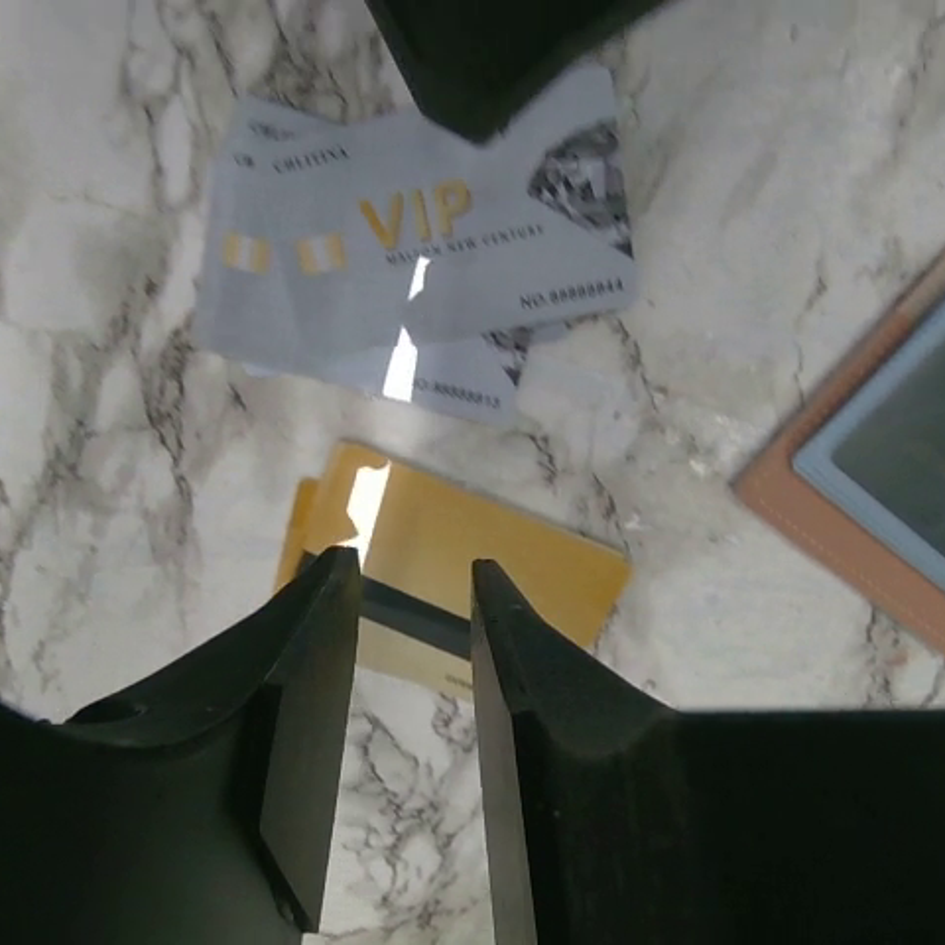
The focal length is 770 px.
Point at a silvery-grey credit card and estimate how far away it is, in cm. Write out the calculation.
Position in the image: (353, 235)
Endpoints: (206, 267), (623, 184)
Apparent size = √((623 - 206)² + (267 - 184)²) = 425 px
Physical size ≈ 10.5 cm
Distance = focal length × physical size / apparent size = 770 × 10.5 / 425 = 19.0 cm
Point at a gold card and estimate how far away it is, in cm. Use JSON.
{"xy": [416, 526], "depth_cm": 21.3}
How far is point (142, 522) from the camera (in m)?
0.225
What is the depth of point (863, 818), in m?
0.031
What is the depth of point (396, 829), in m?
0.252
